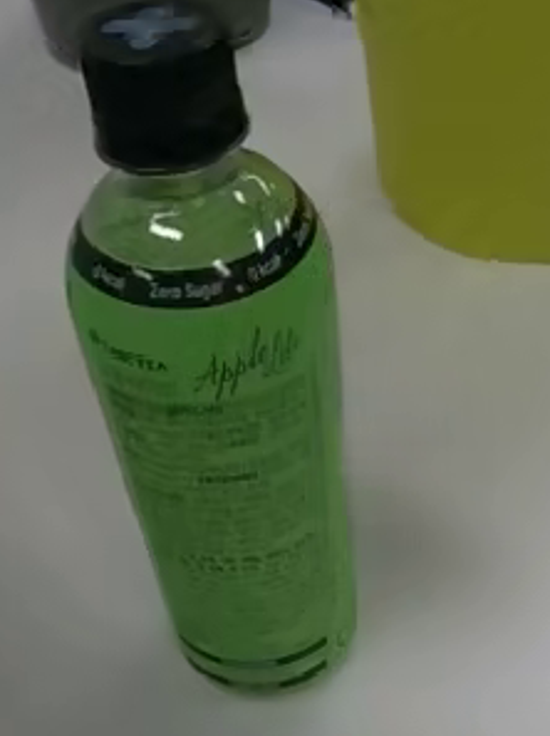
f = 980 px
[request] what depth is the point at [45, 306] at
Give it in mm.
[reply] ~494 mm
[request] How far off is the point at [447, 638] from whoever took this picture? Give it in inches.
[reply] ~12.9 in
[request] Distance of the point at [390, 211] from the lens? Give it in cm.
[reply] ~52.8 cm
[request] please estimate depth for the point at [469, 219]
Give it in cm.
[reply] ~48.2 cm
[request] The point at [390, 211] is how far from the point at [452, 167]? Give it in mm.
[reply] ~65 mm
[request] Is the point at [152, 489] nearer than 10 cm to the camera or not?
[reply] No
